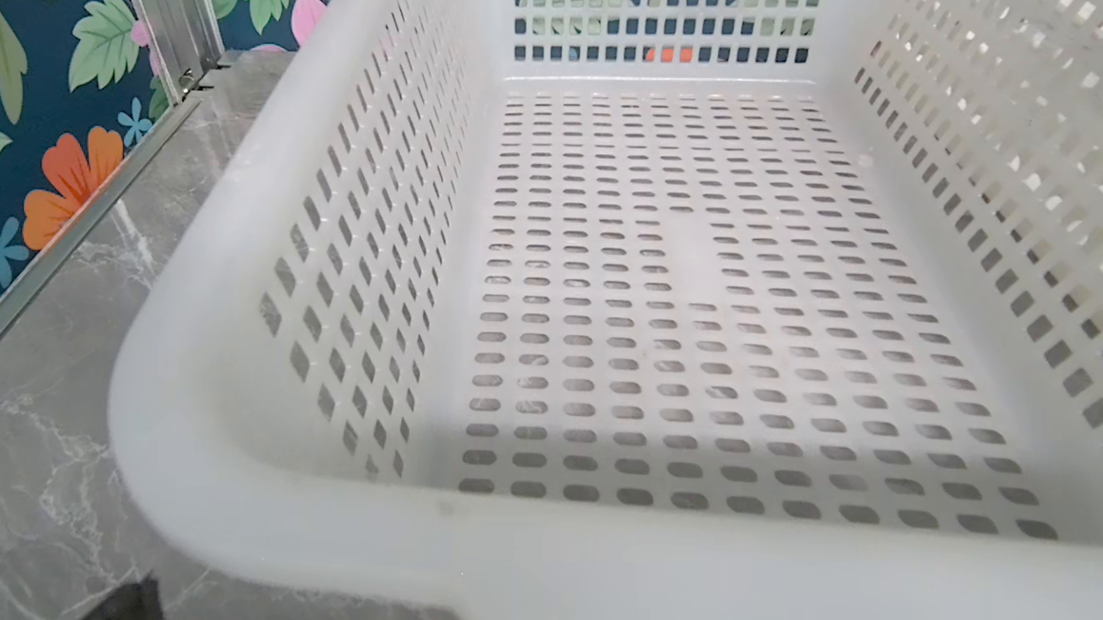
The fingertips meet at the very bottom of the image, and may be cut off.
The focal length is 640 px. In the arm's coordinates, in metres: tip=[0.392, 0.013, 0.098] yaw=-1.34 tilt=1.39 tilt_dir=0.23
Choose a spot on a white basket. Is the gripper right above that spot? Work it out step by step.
White basket: pixel (967, 275)
Spot straight below the gripper: (484, 614)
Error right in the picture ≈ 0.182 m
Error up in the picture ≈ 0.141 m
Picture right, in the arm's axes = (cos(yaw), sin(yaw)) = (cos(-1.34), sin(-1.34)) = (0.229, -0.973)
Picture up, in the arm's axes = (-sin(yaw), cos(yaw)) = (0.973, 0.229)
Move = error right * picture right + error up * picture up = 0.182 * (0.229, -0.973) + 0.141 * (0.973, 0.229) = (0.179, -0.145) m
Target = tip + move = (0.392, 0.013) + (0.179, -0.145) = (0.571, -0.132) m
Distance to move = sqrt(0.179^2 + (-0.145)^2) = 0.230 m
Lined up (within 0.02 m)? 0.230 >= 0.02, so no
